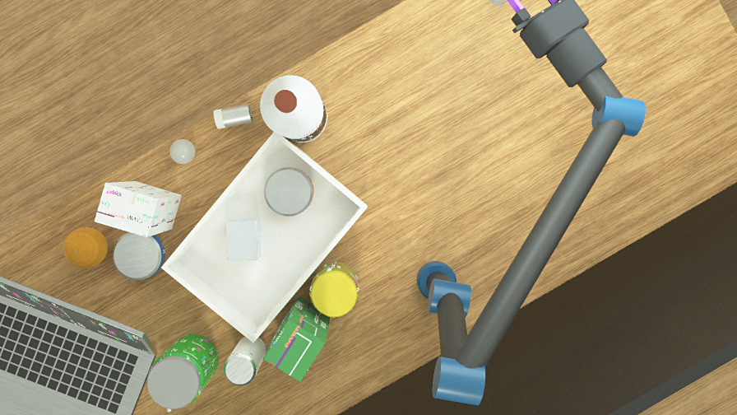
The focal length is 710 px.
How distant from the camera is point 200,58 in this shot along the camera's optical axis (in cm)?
190.5

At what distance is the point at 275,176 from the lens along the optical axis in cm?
122.8

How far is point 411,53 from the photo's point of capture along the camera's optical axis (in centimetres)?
125.8

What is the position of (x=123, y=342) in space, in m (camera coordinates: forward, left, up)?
(1.248, 0.429, -0.237)

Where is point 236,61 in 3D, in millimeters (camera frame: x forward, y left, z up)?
(1907, 353, 391)

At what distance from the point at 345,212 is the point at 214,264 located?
253 mm

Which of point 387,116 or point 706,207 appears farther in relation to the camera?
point 706,207

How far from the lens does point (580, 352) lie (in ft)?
3.918

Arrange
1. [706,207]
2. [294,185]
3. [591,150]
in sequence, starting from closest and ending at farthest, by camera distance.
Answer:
[591,150] → [294,185] → [706,207]

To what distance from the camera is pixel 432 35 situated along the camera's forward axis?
1257mm

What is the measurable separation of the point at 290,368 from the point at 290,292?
6.19 inches

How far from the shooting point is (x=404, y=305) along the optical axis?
128.2 centimetres

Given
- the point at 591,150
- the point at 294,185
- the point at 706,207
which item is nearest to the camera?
the point at 591,150

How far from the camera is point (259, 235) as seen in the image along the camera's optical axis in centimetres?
125.0

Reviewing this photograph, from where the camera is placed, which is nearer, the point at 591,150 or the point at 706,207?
the point at 591,150

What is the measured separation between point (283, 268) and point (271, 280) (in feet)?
0.103

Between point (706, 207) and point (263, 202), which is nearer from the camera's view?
point (263, 202)

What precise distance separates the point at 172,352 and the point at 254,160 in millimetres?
338

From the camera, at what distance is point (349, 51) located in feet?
4.120

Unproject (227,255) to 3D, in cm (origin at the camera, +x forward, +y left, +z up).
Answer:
(122.0, 24.2, -8.2)

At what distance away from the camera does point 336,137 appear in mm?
1264

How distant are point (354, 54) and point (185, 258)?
1.536ft
